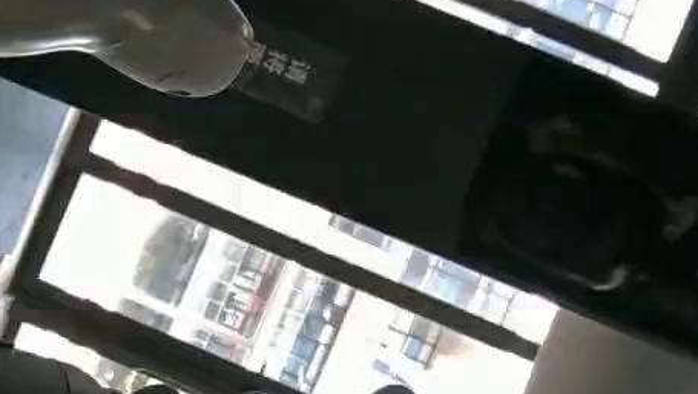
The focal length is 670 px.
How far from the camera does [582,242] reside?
44.5cm

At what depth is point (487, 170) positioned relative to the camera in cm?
44.5

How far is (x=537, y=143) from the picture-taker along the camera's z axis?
0.448 metres

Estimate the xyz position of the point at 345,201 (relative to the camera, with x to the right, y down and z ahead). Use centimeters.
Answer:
(-0.3, 0.4, 44.1)

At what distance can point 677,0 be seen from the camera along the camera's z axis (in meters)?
2.150

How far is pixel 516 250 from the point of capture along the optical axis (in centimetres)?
44.4

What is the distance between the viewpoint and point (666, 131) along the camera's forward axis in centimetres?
45.1

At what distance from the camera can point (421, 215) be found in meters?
0.443

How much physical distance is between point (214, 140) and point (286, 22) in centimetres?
8.9

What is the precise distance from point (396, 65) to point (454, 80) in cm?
3.8

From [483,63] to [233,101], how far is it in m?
0.162

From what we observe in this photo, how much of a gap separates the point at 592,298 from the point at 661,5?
1968 millimetres

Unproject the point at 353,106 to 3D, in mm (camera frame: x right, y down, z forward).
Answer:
(1, -58, 443)

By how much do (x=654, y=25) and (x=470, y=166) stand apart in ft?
6.382

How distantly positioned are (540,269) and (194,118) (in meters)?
0.245

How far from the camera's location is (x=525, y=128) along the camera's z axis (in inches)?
17.64

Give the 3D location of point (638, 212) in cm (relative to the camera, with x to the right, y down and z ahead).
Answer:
(18.0, 1.1, 44.8)

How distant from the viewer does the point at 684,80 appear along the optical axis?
6.831 ft
